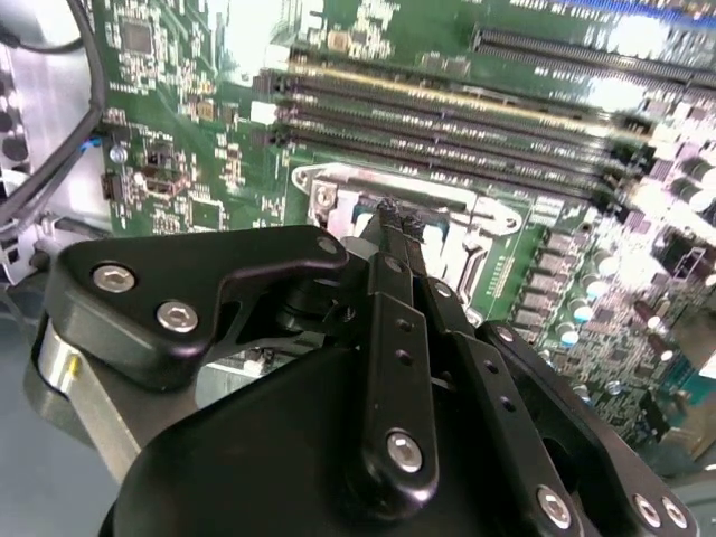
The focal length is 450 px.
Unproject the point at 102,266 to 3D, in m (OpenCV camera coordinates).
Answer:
(-0.042, 0.000, 0.073)

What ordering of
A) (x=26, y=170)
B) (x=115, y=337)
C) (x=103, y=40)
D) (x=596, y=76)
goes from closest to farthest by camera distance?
(x=115, y=337) < (x=596, y=76) < (x=103, y=40) < (x=26, y=170)

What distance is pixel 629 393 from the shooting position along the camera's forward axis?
23.1cm

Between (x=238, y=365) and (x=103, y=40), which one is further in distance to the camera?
(x=238, y=365)

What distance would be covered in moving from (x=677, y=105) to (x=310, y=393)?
17.1 centimetres

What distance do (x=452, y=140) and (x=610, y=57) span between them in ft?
0.195

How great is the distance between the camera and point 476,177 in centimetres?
18.5

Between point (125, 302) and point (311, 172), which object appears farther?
point (311, 172)

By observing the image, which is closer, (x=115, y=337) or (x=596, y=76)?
(x=115, y=337)

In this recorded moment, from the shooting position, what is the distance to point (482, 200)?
19.0 cm

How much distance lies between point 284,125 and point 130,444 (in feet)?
0.471

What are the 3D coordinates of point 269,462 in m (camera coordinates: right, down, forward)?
(-0.012, 0.027, 0.061)

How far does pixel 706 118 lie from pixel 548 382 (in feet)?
0.432

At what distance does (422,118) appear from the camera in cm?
17.6

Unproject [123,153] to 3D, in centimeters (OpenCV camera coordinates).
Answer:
(-10.7, -5.2, 20.4)

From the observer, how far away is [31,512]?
178 mm

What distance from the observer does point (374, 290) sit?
0.104 m

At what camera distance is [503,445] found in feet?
0.235

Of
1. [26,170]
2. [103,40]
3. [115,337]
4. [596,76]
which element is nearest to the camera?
[115,337]

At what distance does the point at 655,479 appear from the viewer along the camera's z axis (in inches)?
3.37

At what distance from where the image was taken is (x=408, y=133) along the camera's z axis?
179mm

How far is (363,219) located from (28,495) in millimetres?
181

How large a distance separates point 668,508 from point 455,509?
0.045 meters
